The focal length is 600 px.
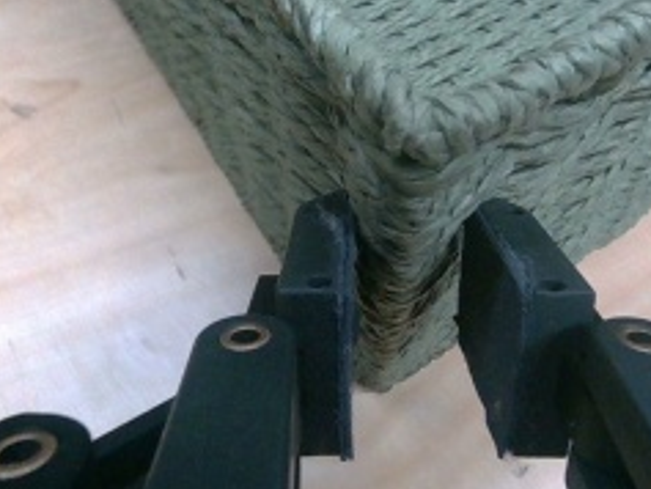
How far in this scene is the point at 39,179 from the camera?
202 millimetres

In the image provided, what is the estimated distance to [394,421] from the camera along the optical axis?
0.164m

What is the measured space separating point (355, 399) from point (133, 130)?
0.395 feet

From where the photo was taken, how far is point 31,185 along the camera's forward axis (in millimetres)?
201

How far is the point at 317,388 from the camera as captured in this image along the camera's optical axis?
8.1cm

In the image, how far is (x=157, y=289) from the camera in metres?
0.183

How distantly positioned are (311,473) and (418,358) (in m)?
0.041

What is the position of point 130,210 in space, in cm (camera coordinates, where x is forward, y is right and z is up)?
(19.6, -6.3, 1.1)

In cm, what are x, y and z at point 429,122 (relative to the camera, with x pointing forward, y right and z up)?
(7.2, 1.3, 1.5)

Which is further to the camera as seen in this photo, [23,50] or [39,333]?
[23,50]

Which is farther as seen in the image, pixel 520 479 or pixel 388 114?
pixel 520 479

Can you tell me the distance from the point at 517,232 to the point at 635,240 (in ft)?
0.399

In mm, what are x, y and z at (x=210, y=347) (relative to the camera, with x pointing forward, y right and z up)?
(72, -14, -12)

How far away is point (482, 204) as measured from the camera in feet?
0.306

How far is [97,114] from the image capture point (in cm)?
21.4

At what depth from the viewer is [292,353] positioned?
0.072 metres

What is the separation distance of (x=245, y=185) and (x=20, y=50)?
11.7 centimetres

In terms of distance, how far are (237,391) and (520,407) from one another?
0.129ft

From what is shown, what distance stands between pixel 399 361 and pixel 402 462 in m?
0.031

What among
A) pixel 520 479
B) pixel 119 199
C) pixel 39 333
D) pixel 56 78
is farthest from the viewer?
pixel 56 78

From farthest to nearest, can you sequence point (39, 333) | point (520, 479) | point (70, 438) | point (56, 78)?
point (56, 78) > point (39, 333) > point (520, 479) > point (70, 438)

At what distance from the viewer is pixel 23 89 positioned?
220mm

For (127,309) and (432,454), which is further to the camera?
(127,309)
